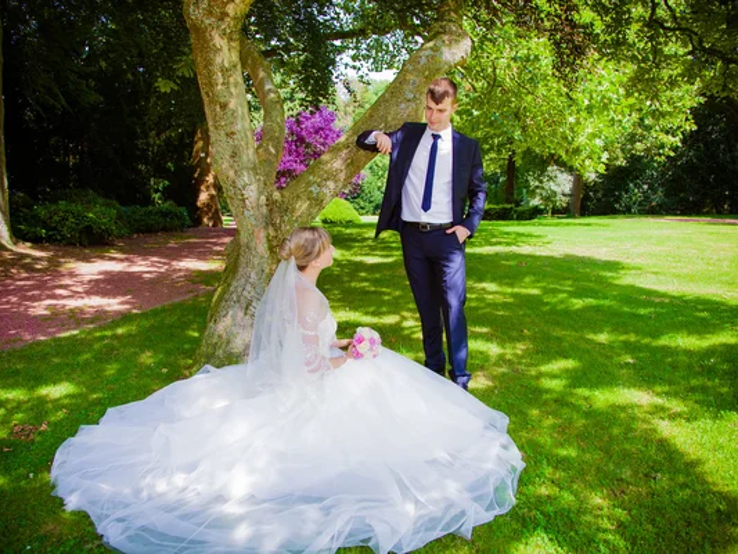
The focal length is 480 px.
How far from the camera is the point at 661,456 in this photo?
12.5 feet

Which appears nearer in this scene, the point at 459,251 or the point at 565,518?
the point at 565,518

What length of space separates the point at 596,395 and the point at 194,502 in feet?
12.6

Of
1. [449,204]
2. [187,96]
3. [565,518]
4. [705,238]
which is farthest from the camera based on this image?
[705,238]

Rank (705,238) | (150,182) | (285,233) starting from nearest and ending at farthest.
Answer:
(285,233), (705,238), (150,182)

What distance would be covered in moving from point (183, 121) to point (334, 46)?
6898 millimetres

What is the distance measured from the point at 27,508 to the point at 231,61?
4168 millimetres

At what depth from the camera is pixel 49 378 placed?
16.5 feet

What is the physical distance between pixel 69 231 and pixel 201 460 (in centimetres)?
1258

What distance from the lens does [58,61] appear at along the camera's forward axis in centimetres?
1439

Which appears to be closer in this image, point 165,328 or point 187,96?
point 165,328

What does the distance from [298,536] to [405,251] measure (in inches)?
107

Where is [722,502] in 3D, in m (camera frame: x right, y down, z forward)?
(2.37, 1.51, 3.26)

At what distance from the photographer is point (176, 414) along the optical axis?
3.67 m

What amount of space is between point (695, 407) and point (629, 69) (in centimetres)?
1078

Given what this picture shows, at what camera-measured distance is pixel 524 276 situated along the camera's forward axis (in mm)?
10527

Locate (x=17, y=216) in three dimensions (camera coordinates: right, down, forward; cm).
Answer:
(-983, -169, 1323)

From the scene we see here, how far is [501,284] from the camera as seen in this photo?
9748 millimetres

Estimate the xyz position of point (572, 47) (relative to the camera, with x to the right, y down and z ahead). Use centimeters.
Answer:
(396, -446, 941)

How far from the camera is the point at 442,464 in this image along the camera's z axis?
3382 millimetres

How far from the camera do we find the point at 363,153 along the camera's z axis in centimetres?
556

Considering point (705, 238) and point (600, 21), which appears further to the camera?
point (705, 238)

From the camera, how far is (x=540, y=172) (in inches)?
1326
